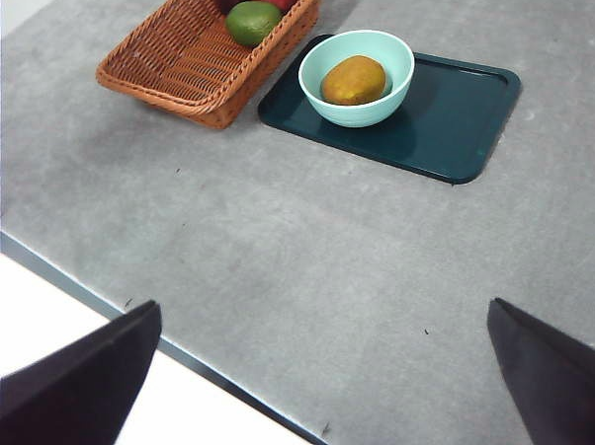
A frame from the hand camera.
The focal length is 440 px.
is the robot hand on the right or left of the orange-brown fruit in this shot?
left

Would you say my fingertips are to the right of the pale teal bowl seen at (375,111)?
no

